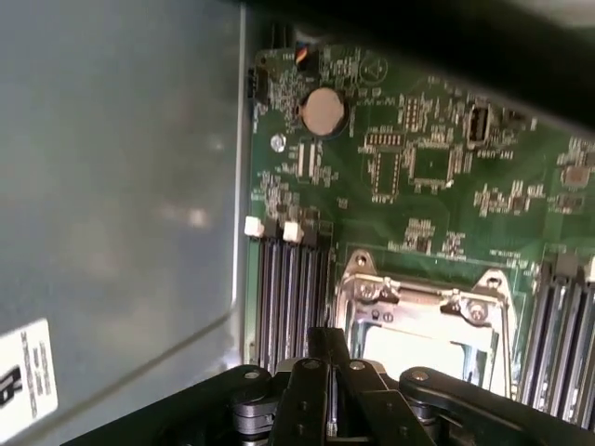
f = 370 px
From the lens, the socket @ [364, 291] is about 6.6 in away.
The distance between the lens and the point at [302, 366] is 4.4 in.
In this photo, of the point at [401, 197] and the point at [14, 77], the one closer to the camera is the point at [14, 77].
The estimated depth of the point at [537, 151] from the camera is 5.4 in.
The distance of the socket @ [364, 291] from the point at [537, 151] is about 3.5 in.
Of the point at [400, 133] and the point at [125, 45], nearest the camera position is the point at [125, 45].
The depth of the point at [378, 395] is 3.6 in.
